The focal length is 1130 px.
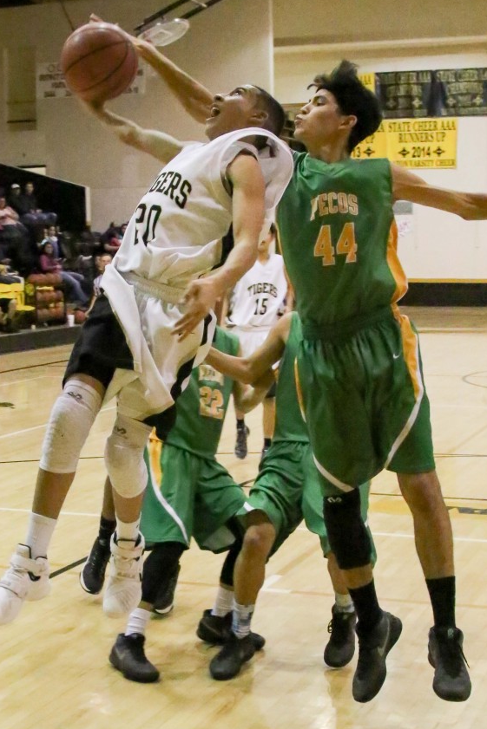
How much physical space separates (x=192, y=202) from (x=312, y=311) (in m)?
0.50

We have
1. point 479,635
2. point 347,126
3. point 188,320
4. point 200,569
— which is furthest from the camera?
point 200,569

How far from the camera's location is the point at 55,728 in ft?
11.0

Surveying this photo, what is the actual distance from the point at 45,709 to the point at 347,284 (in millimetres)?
1606

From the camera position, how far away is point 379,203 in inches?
131

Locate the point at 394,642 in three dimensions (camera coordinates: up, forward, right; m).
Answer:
(-0.90, 3.65, 0.49)

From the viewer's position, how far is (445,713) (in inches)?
137

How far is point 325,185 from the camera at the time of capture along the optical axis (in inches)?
131

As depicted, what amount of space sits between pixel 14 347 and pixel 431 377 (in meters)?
5.77

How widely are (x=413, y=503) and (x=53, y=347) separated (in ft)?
41.7

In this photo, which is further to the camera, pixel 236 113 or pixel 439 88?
pixel 439 88

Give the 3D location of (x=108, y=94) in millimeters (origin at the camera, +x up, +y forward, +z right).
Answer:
(918, 3804, -456)

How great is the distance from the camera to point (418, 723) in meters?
3.40

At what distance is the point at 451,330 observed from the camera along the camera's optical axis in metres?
17.0

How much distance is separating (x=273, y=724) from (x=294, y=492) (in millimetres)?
965

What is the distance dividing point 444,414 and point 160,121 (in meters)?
12.9

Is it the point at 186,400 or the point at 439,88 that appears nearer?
the point at 186,400

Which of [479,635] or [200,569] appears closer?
[479,635]

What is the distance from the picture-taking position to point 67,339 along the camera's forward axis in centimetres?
1616

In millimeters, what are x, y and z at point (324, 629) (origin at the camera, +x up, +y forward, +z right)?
(-1003, 4270, 305)

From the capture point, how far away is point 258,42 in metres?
20.1

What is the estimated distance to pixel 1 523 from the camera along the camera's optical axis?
581cm

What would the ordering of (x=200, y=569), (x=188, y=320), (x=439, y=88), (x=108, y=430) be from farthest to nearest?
(x=439, y=88)
(x=108, y=430)
(x=200, y=569)
(x=188, y=320)
